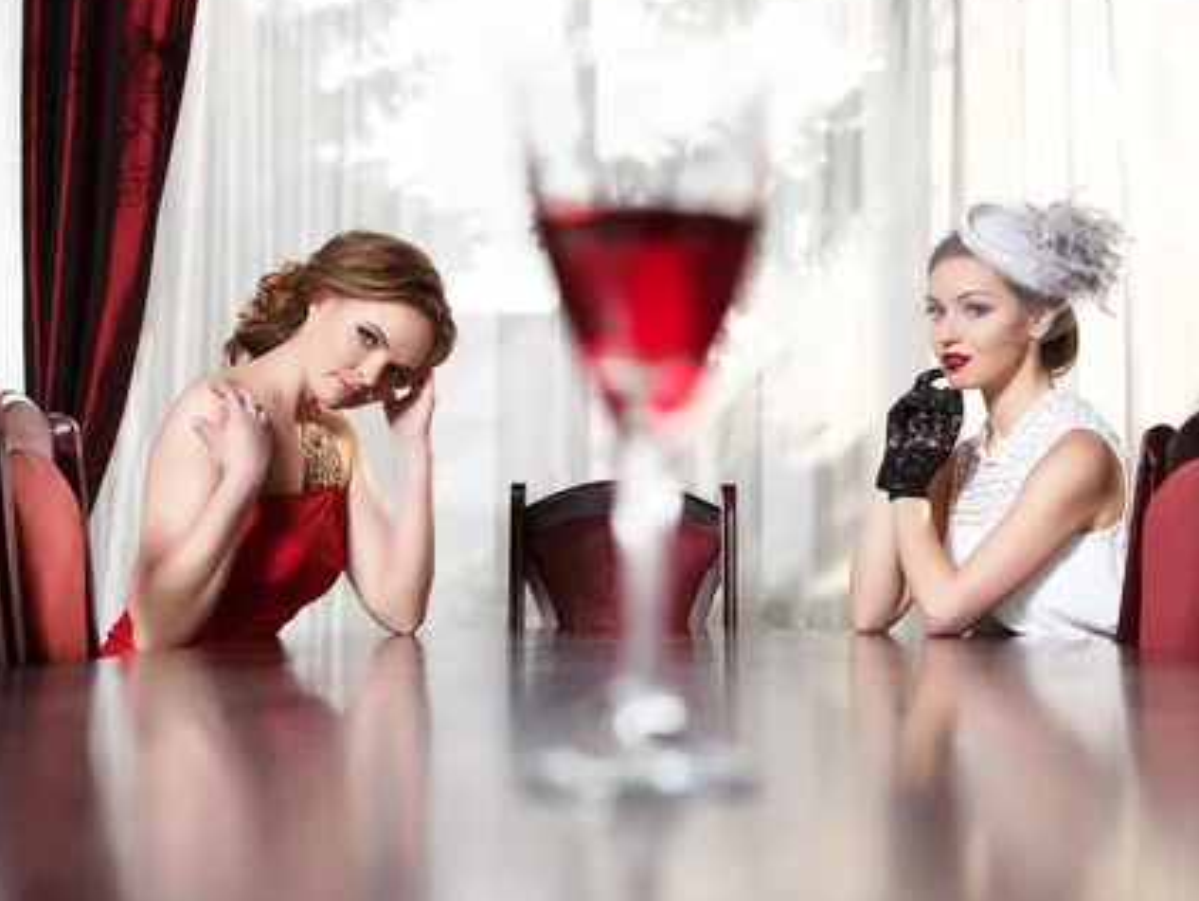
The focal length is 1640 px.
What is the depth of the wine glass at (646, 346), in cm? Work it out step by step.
Edge pixels: (656, 40), (656, 794)
Actual span ≈ 24.3 cm
Span in the image = 794 − 40 = 754 px
Depth = focal length × actual span / span in the image = 1640 × 24.3 / 754 = 52.9 cm
